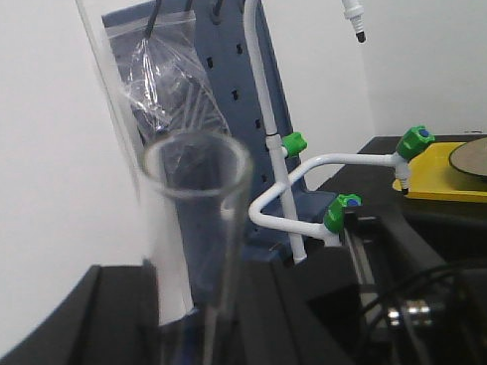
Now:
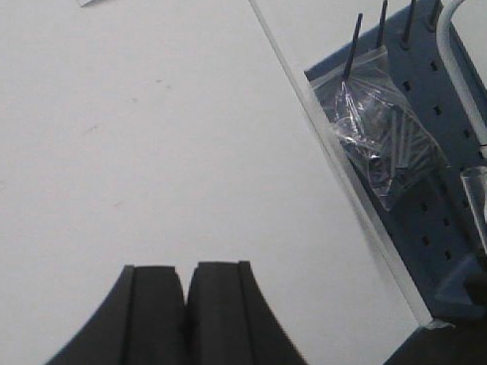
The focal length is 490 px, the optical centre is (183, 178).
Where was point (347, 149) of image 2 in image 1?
[136, 116]
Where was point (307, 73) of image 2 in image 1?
[105, 18]
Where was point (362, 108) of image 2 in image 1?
[159, 74]
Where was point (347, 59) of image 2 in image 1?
[151, 14]
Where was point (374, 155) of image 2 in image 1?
[161, 127]
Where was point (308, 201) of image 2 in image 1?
[84, 168]
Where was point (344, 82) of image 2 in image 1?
[144, 39]
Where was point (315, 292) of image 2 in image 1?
[75, 274]
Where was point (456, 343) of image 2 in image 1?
hidden
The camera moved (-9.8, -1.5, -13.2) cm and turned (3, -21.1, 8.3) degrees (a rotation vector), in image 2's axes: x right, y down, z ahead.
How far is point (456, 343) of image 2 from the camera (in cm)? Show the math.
In image 1: hidden, so can't triangulate
Depth ~ 90.0 cm
